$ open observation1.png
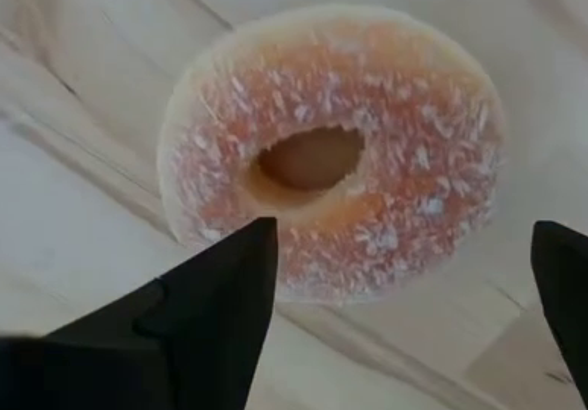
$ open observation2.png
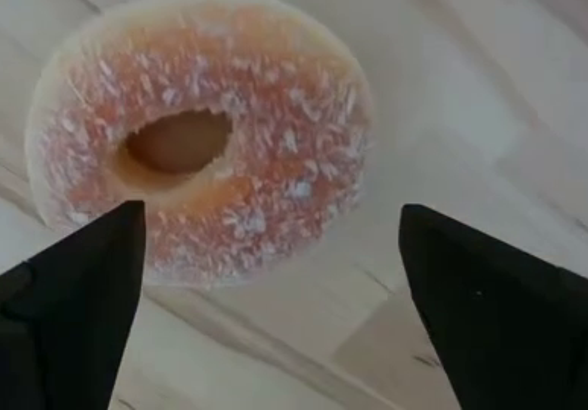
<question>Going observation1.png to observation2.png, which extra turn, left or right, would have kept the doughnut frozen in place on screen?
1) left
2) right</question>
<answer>1</answer>
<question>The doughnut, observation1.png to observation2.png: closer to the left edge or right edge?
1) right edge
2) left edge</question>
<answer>2</answer>
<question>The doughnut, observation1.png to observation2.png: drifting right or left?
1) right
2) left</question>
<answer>2</answer>
